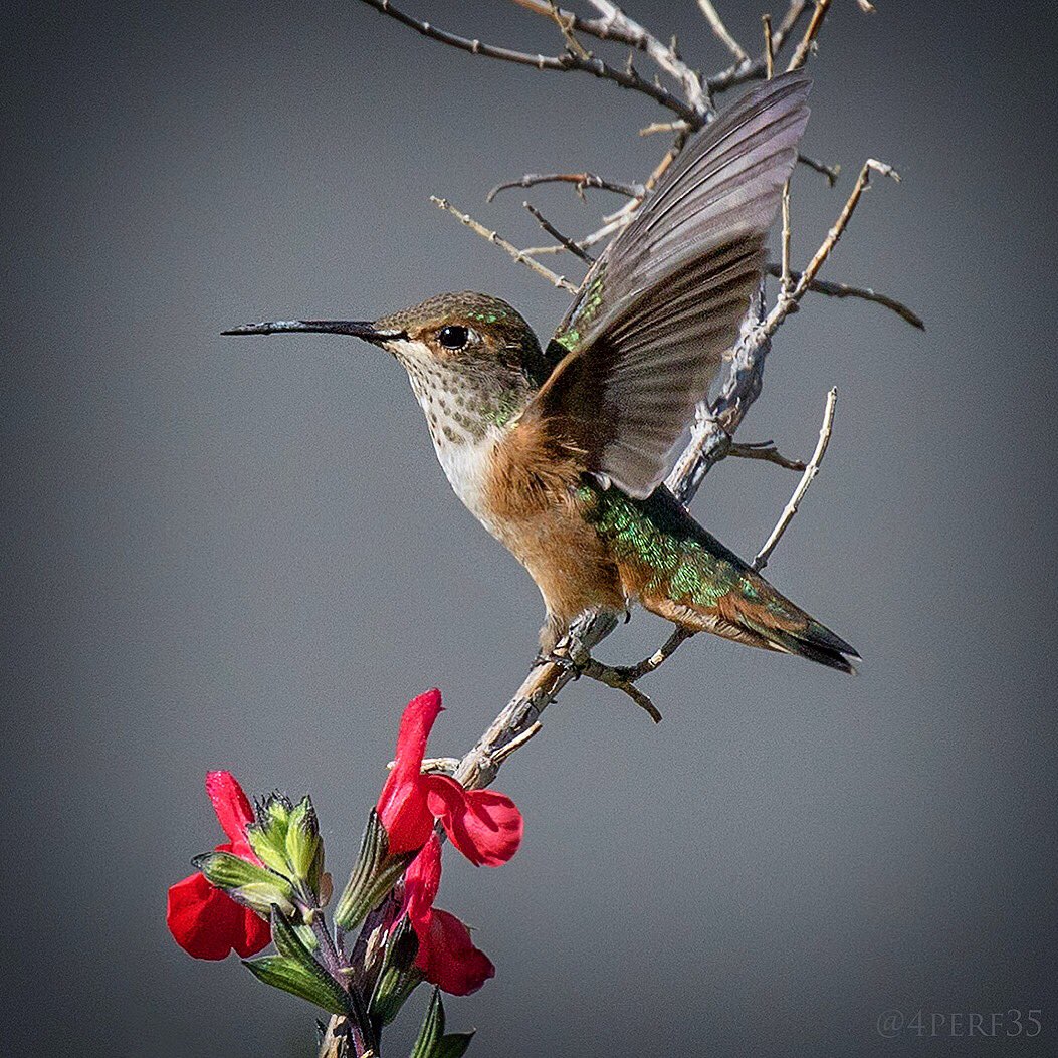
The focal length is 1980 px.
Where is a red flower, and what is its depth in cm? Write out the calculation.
Position in the image: (212, 904)
Edges: (212, 958), (228, 772)
Apparent size = sqrt((228 - 212)^2 + (958 - 772)^2) = 187 px
True size ≈ 1.6 cm
Depth = focal length * true size / apparent size = 1980 * 1.6 / 187 = 16.9 cm
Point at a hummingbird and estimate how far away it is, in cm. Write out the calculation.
Position in the image: (615, 396)
Edges: (546, 655), (763, 83)
Apparent size = sqrt((763 - 546)^2 + (655 - 83)^2) = 612 px
True size ≈ 6.2 cm
Depth = focal length * true size / apparent size = 1980 * 6.2 / 612 = 20.1 cm
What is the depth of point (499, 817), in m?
0.17
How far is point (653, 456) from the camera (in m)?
0.20
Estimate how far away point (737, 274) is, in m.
0.18
